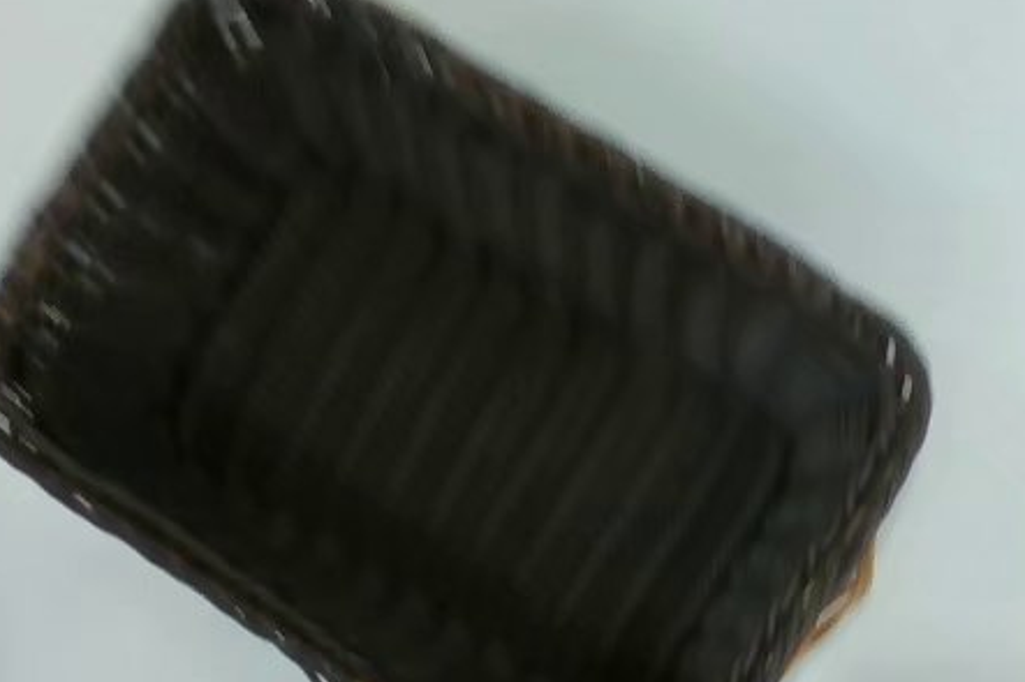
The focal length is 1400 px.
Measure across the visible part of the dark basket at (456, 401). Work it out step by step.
Actual span ≈ 29.8 cm
Opposite edges: (67, 172), (812, 630)
Apparent span = √((812 - 67)² + (630 - 172)²) = 875 px
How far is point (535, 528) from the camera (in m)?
0.583
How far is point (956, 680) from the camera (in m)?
0.560
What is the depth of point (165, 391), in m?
0.601
